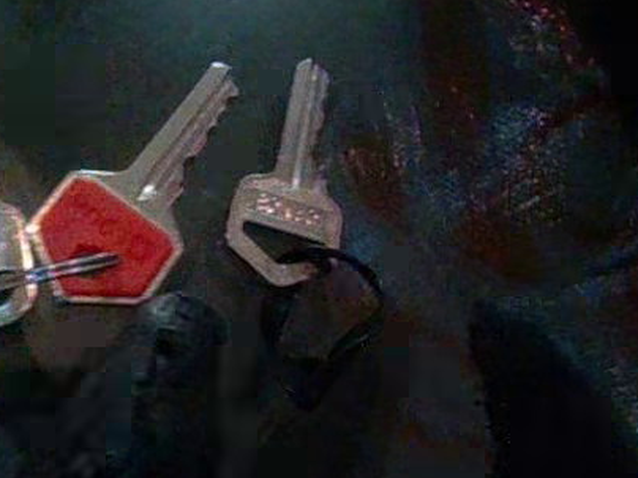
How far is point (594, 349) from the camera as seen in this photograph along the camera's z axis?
87 mm

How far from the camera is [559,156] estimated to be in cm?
14.5

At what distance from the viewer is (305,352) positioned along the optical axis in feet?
0.378

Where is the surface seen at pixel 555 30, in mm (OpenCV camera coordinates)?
(56, -49, 154)

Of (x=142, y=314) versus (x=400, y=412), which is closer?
(x=142, y=314)

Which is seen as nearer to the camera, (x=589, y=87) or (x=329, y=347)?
(x=329, y=347)

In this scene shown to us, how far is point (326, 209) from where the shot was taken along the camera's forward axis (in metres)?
0.123

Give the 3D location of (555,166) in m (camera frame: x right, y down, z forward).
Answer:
(0.052, -0.016, 0.143)

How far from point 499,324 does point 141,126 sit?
7.4 centimetres

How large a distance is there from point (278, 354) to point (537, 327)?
0.153 feet

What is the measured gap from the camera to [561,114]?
14.8 centimetres

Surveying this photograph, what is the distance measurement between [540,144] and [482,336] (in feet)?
0.166

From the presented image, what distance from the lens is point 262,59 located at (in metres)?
0.132

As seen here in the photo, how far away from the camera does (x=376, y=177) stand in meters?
0.132

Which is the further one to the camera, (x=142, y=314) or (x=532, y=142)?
(x=532, y=142)

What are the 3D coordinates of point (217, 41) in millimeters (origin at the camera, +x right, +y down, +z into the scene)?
(-21, -40, 130)

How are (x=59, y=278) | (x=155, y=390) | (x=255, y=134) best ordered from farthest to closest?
1. (x=255, y=134)
2. (x=59, y=278)
3. (x=155, y=390)

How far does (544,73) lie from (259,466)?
109 mm

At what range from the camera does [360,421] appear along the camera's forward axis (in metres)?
0.114

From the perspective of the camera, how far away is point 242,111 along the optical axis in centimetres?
12.7

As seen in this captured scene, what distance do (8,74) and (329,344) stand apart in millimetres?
76

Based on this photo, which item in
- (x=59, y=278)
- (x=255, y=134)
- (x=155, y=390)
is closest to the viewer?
(x=155, y=390)
